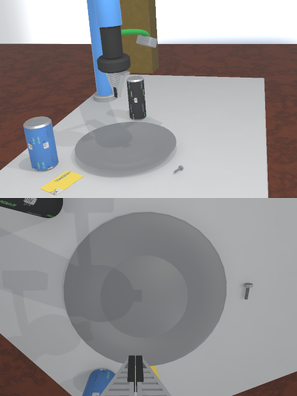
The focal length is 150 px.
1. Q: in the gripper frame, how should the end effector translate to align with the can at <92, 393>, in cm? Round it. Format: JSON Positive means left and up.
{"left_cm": 8, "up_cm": -16}
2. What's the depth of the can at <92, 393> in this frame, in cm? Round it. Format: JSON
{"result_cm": 28}
